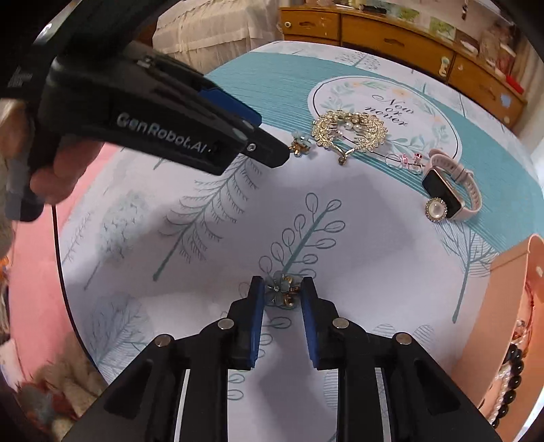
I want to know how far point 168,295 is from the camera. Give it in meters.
I'd say 0.139 meters.
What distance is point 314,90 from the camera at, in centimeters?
I'd estimate 22.5 centimeters.
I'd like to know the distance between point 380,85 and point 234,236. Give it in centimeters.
That's roughly 29.9 centimeters.
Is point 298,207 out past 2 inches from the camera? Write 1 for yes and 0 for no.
1
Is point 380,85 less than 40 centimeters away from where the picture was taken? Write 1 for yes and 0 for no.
1
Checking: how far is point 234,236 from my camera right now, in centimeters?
Its depth is about 15.2 centimeters.
